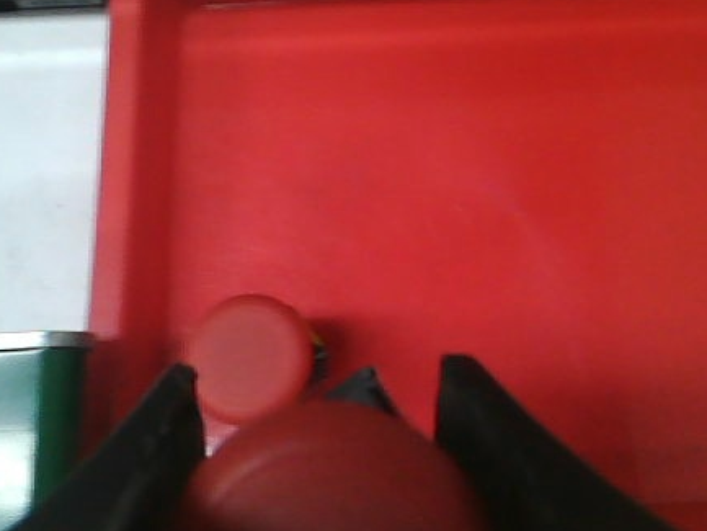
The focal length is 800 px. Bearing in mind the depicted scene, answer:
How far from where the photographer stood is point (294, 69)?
13.43 inches

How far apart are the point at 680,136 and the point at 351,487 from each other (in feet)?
0.952

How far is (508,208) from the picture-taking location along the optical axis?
327 mm

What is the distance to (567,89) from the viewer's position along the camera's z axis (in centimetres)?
33.8

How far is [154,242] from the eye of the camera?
1.025 ft

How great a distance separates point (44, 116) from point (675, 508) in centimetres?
28.8

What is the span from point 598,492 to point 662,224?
266 millimetres

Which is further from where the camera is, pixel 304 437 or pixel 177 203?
pixel 177 203

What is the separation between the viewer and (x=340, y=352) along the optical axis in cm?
31.3

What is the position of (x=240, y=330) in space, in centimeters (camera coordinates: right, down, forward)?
(-3.3, 1.9, 23.9)

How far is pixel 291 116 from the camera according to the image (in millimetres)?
336

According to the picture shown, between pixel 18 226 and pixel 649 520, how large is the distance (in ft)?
0.984

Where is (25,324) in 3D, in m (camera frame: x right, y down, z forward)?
(-0.129, 0.023, 0.315)

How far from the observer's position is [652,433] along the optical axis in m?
0.305

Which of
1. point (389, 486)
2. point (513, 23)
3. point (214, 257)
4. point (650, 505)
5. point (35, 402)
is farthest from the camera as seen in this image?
point (513, 23)

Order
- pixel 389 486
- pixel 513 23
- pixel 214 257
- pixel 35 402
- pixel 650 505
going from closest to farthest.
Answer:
1. pixel 389 486
2. pixel 35 402
3. pixel 650 505
4. pixel 214 257
5. pixel 513 23

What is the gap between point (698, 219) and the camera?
0.326 m

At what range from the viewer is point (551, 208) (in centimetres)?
32.7

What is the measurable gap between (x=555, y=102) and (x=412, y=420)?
0.471 feet

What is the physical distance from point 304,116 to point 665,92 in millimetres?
150

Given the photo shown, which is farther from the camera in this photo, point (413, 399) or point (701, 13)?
point (701, 13)

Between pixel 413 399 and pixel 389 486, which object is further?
pixel 413 399

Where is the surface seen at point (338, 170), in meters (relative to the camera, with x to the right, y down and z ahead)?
(-0.006, -0.039, 0.331)
